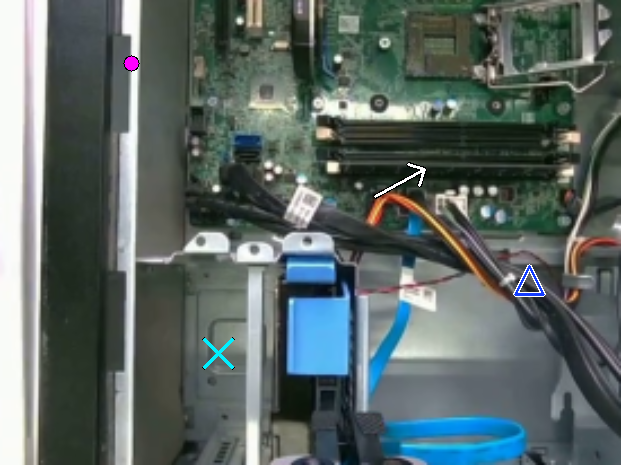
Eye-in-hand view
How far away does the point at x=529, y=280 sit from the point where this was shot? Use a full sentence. The camera sees the point at x=529, y=280 at a depth of 251 mm.
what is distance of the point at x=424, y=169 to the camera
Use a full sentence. The distance from the camera to the point at x=424, y=169 is 283 mm.
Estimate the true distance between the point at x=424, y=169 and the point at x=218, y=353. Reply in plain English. Straight-line distance, the point at x=424, y=169 to the point at x=218, y=353: 174 mm.
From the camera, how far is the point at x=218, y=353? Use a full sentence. Seen from the camera, the point at x=218, y=353 lies at a depth of 316 mm.
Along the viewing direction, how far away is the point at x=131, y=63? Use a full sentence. The scene depth at the point at x=131, y=63 is 158 mm.
